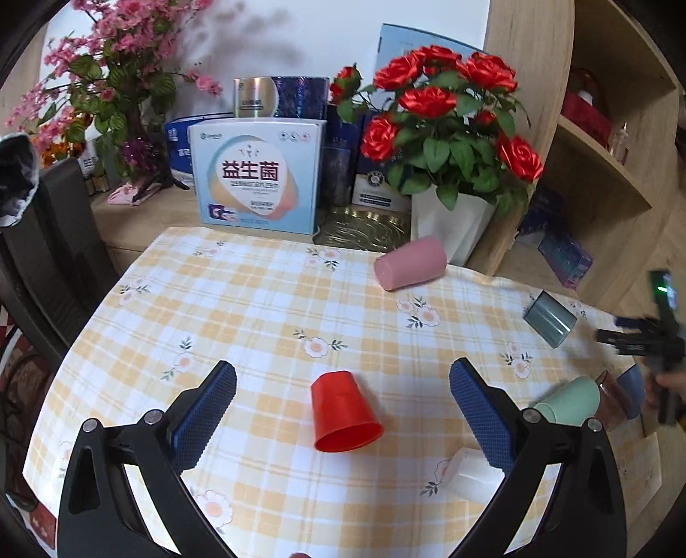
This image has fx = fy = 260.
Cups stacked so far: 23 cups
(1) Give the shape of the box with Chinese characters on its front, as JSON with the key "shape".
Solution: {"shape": "rectangular"}
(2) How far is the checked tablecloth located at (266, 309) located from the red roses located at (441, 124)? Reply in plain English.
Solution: The distance from the checked tablecloth located at (266, 309) to the red roses located at (441, 124) is 13.4 in.
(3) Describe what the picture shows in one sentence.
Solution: Several colored cups lie scattered on a checked tablecloth, with boxes and flowers at the back of the table and dark gripper jaws in the foreground.
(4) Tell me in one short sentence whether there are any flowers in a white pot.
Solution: Yes, there are flowers in a white pot.
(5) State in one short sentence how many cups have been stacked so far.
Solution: So far, 23 cups have been stacked.
